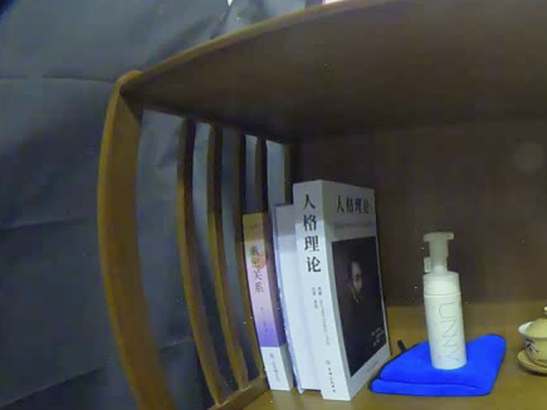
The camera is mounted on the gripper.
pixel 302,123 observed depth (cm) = 54
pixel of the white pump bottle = 443,307
